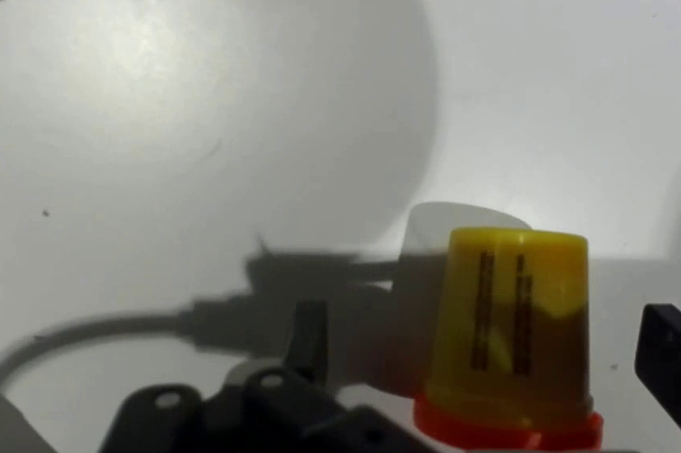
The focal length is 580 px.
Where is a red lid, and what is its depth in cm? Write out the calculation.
Position in the image: (465, 435)
Endpoints: (414, 418), (600, 439)
Apparent size = √((600 - 414)² + (439 - 418)²) = 187 px
True size ≈ 4.7 cm
Depth = focal length · true size / apparent size = 580 · 4.7 / 187 = 14.6 cm
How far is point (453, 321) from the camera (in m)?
0.15
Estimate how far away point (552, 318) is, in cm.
14.7
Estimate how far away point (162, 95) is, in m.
0.17
